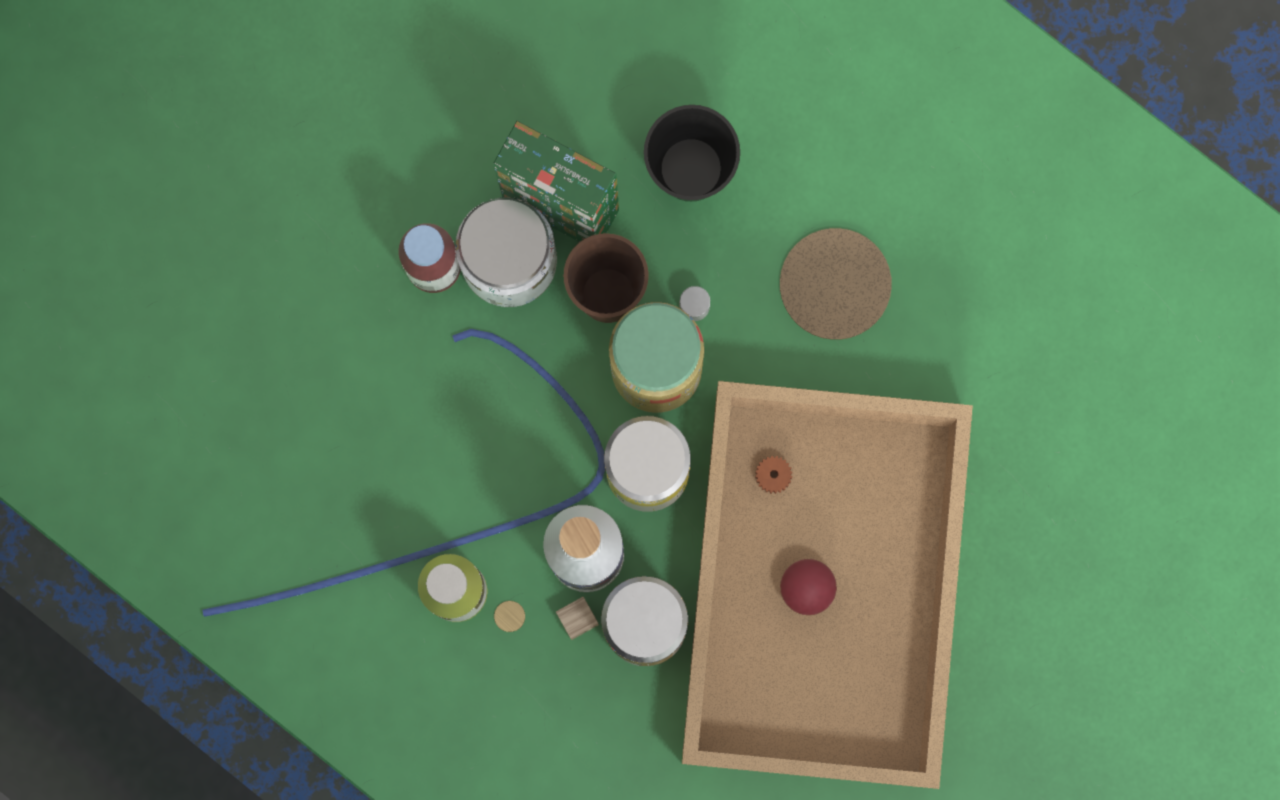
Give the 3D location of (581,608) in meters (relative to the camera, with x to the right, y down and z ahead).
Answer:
(-0.047, 0.166, 2.675)

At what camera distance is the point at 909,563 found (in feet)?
8.86

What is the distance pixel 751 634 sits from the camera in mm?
2694

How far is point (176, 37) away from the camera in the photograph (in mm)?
2749

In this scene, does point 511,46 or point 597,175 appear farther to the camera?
point 511,46

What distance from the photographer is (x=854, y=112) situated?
8.989 ft

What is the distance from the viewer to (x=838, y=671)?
105.93 inches

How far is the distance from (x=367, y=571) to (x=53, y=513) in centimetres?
25.8

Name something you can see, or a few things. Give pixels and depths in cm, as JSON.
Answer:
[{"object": "cylinder", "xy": [695, 302], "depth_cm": 269.4}, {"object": "cup", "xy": [692, 152], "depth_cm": 273.3}]

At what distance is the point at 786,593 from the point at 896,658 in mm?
108

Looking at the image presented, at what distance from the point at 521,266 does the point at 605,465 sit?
17.2 centimetres

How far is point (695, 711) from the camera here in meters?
2.62

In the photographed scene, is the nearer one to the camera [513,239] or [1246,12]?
[513,239]

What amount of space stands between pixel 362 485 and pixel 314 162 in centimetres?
26.7

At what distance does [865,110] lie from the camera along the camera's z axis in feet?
8.99

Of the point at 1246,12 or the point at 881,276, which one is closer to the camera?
the point at 881,276

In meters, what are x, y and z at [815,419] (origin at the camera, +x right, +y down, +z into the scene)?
(0.141, 0.016, 2.711)

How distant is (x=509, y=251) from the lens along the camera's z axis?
8.627 feet
